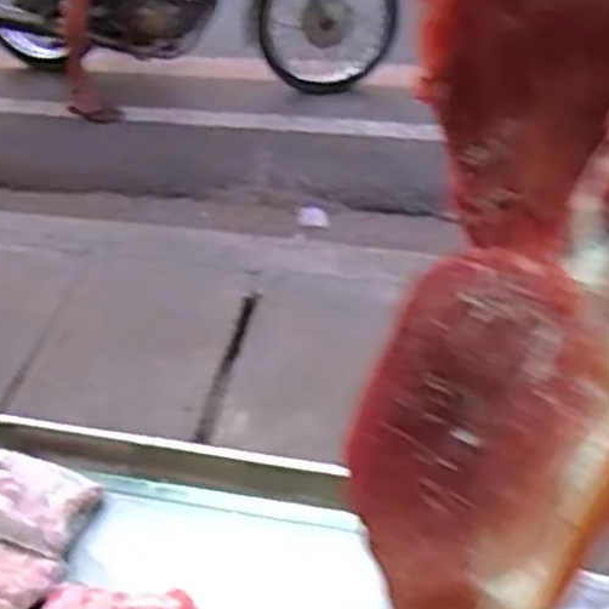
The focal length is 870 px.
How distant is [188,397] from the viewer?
78.42 inches

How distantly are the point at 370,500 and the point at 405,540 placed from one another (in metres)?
0.018

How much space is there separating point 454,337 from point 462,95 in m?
0.192

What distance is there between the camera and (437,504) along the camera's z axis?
0.281 meters

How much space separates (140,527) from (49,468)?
0.110 m

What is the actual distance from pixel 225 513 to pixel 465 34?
0.600m

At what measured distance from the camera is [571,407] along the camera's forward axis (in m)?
0.257

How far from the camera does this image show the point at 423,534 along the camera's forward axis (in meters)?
0.284

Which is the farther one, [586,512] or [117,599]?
[117,599]

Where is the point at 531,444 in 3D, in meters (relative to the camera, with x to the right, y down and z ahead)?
(0.065, 0.041, 0.263)

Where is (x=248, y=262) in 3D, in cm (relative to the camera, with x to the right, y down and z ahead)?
(-15.7, -11.1, 236.4)

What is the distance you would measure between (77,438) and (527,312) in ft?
2.293

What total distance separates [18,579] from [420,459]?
0.557 meters

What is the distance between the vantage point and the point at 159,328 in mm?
2207

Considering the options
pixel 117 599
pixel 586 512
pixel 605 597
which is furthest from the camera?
pixel 605 597

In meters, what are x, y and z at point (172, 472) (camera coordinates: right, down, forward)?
(-0.136, 0.173, 0.880)

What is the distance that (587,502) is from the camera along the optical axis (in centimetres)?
24.7

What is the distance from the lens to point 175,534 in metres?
0.873

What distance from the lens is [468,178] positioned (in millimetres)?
476

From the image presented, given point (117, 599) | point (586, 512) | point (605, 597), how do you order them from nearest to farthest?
point (586, 512), point (117, 599), point (605, 597)

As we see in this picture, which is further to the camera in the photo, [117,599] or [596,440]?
[117,599]

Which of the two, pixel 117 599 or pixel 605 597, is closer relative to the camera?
pixel 117 599

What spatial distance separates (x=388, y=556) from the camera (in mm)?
294
